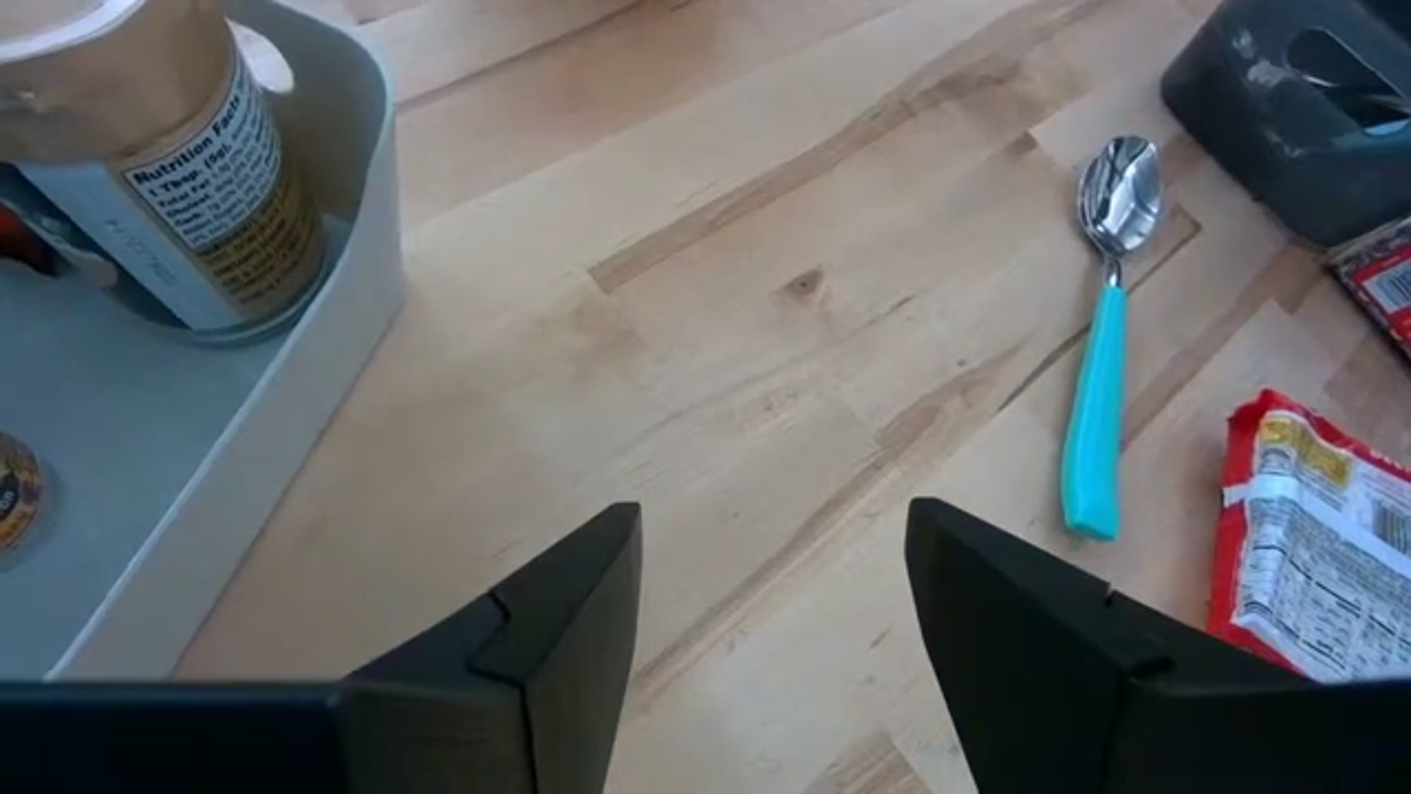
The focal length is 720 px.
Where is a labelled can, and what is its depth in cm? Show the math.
Location: (139, 133)
Edges: (65, 212), (267, 106)
Size in pixels = √((267 − 65)² + (212 − 106)²) = 228 px
Actual size ≈ 4.6 cm
Distance = focal length × actual size / size in pixels = 720 × 4.6 / 228 = 14.5 cm
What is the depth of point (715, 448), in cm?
24.0
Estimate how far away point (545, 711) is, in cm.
6.4
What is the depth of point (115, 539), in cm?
18.6
